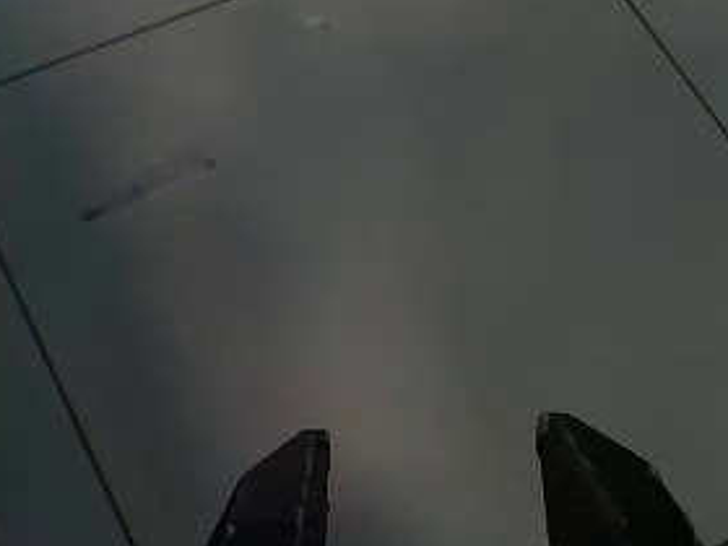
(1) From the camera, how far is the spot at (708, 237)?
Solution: 34.6 in.
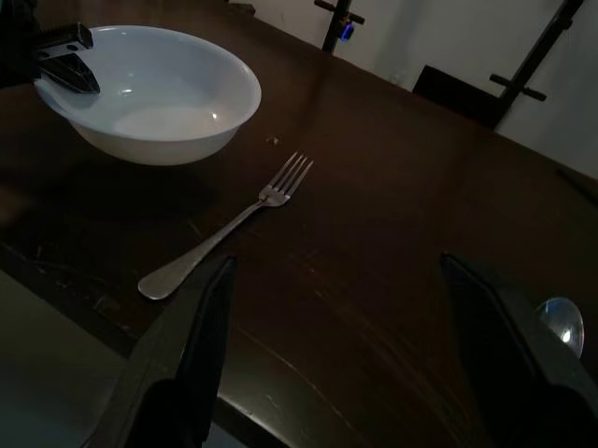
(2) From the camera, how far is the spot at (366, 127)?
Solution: 19.7 in.
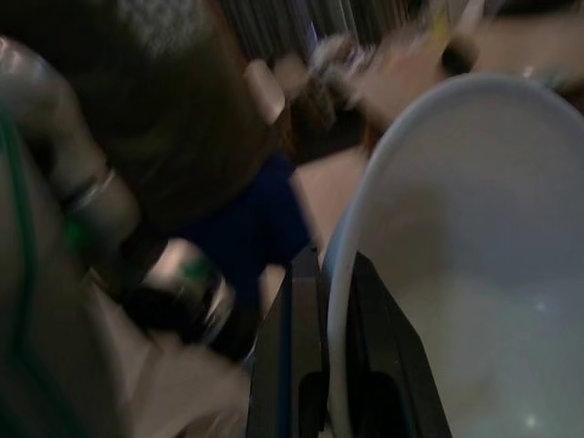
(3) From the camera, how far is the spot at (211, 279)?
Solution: 13.2 in.
